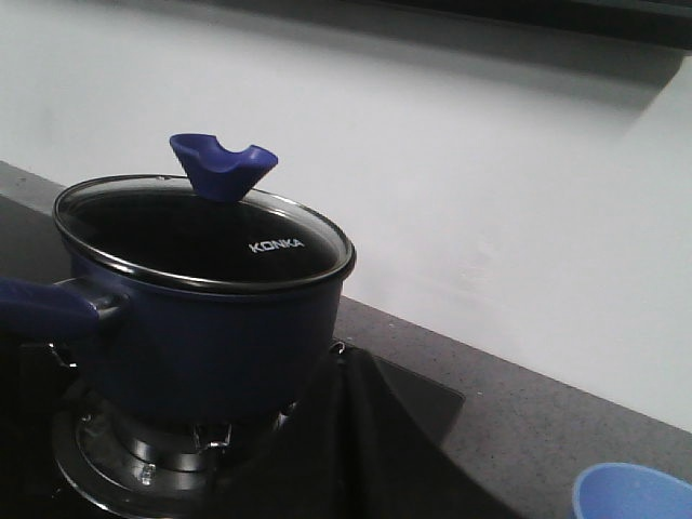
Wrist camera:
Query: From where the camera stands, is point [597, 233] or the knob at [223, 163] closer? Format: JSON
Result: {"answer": "knob at [223, 163]"}
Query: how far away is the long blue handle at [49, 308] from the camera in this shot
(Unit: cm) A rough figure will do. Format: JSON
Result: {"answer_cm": 23}
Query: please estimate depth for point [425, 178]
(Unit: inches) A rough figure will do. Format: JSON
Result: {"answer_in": 21}
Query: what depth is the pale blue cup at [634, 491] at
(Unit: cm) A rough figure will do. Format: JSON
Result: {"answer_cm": 25}
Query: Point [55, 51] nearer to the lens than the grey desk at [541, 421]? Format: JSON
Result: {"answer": false}
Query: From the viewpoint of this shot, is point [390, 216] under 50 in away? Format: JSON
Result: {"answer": true}
